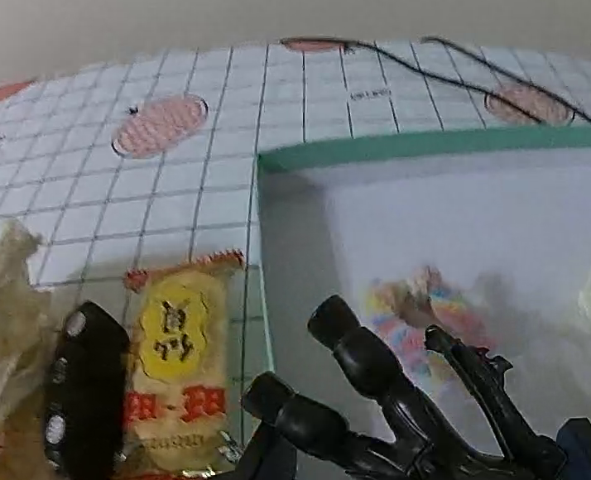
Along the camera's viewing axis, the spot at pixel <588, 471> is 8 cm out.
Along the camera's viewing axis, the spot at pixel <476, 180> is 26 cm out.
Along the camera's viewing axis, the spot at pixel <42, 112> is 37 cm out.
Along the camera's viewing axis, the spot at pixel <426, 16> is 44 cm out.
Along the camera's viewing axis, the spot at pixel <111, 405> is 17 cm out.
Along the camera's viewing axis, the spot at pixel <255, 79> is 36 cm out.
